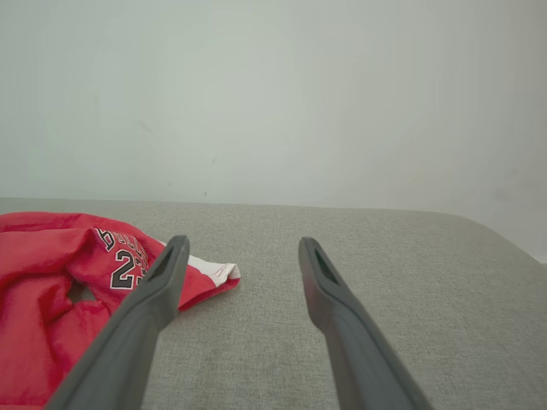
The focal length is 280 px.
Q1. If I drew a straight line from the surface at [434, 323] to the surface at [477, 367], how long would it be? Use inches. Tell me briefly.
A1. Best guess: 1.6 inches.

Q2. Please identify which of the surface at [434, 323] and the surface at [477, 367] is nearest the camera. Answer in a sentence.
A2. Pretty sure it's the surface at [477, 367].

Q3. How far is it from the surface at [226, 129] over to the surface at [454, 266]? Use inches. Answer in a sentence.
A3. That's roughly 19.8 inches.

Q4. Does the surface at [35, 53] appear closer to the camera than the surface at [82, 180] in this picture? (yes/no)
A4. Yes.

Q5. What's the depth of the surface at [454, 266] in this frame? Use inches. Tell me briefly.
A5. Roughly 12.8 inches.

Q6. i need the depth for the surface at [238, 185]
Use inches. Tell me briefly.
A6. Close to 27.6 inches.

